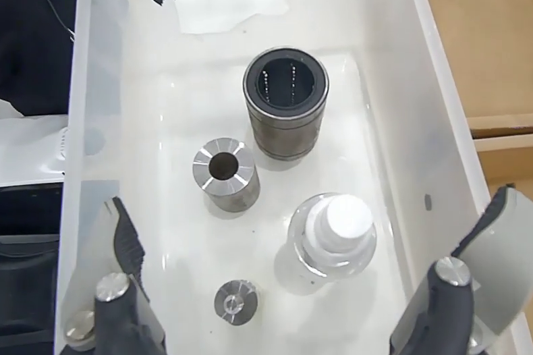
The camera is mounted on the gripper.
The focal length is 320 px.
(1) To put the small steel stub at the steel bushing, which way in the frame must it move? Answer with up or down.
Solution: up
(2) Is the small steel stub too wide for a parallel gripper with a 5.2 cm stroke? True or false?
Solution: false
